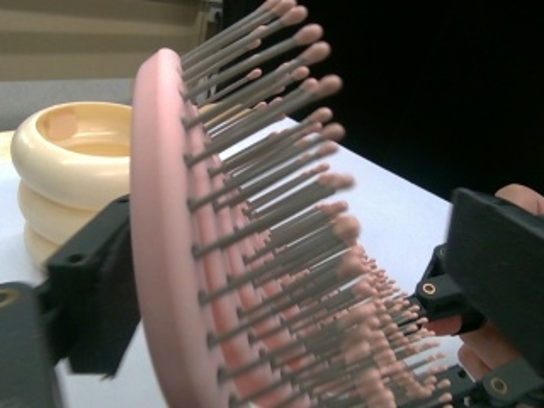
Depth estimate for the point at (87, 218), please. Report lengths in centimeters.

I'd estimate 21.4 centimeters.

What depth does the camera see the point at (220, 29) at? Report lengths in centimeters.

Roughly 175.2 centimeters.

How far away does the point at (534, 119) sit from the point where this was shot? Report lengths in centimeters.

It's 96.9 centimeters away.

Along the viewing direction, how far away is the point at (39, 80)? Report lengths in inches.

53.2 inches or so.

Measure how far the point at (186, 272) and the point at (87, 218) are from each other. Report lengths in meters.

Straight line: 0.183 meters.

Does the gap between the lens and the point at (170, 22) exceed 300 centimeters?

nope

